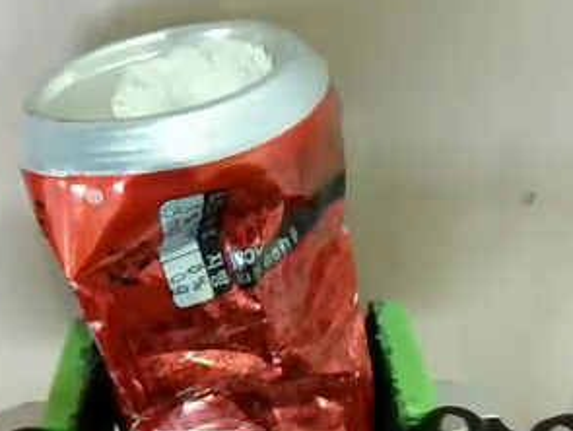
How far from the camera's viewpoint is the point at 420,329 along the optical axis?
169 millimetres

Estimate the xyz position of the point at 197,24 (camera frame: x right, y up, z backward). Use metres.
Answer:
(-0.016, 0.035, -0.125)

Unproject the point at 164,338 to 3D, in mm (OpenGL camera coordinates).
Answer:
(-19, -20, -111)

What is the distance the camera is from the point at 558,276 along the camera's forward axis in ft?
0.546

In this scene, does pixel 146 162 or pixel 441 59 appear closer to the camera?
pixel 146 162

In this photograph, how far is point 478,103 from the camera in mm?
142

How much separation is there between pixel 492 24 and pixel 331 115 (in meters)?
0.047

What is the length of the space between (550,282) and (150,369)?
103mm

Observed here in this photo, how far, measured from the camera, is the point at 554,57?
0.453 ft

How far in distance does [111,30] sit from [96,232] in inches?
1.72

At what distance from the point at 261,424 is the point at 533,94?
8.6 cm

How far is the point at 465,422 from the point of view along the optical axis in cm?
10.9

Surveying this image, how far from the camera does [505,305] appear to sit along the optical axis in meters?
0.169

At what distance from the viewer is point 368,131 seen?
5.59 inches

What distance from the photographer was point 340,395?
124 mm

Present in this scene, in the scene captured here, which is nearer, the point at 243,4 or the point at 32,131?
the point at 32,131

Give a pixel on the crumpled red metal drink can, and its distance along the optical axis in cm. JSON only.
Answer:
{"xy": [191, 266], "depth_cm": 10.6}
